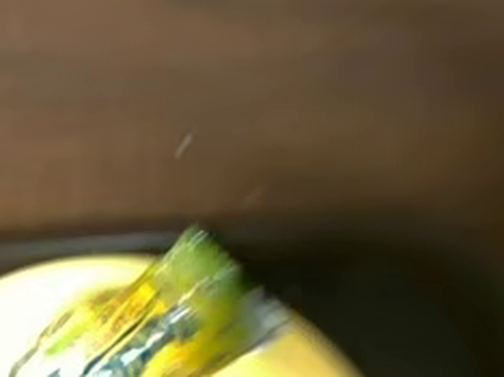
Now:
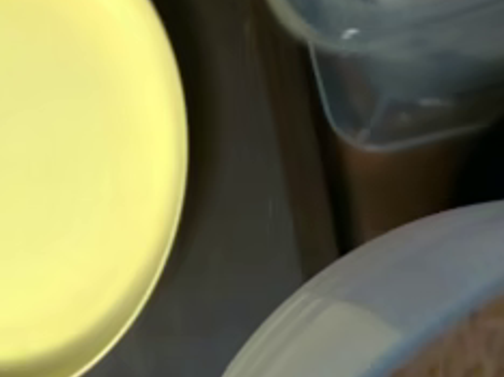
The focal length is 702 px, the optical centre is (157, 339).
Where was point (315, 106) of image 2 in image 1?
out of view
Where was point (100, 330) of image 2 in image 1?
out of view
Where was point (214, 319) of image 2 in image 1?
out of view
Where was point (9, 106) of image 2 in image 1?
out of view
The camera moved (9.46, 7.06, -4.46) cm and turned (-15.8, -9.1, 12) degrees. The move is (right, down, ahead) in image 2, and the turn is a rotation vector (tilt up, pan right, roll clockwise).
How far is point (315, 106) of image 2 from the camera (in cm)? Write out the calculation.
Match in image 1: out of view, so can't triangulate
Depth ≈ 22.8 cm
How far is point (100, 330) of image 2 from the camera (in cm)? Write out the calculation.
Match in image 1: out of view, so can't triangulate
Depth ≈ 25.6 cm
